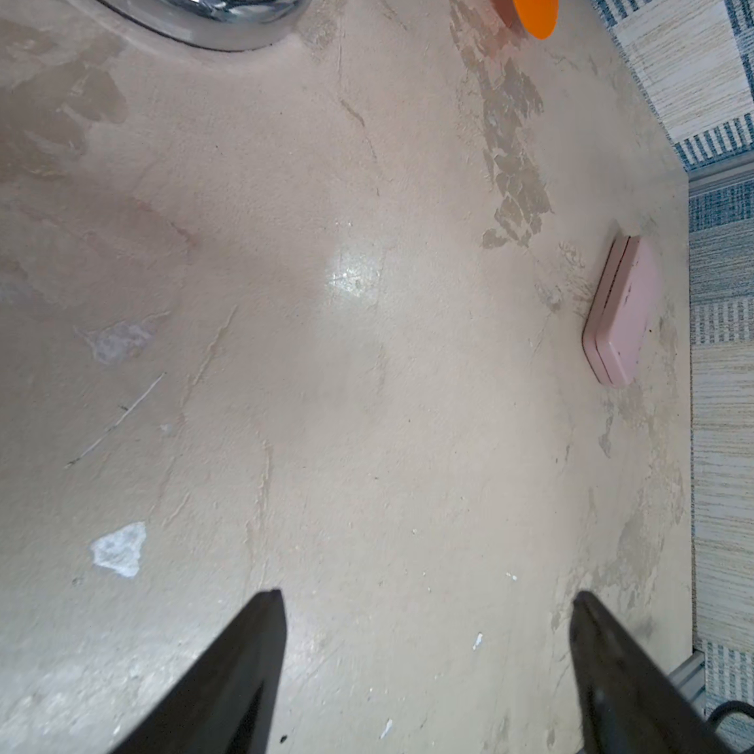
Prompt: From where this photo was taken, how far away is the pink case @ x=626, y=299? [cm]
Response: roughly 43.5 centimeters

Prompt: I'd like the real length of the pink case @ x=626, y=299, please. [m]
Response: roughly 0.160 meters

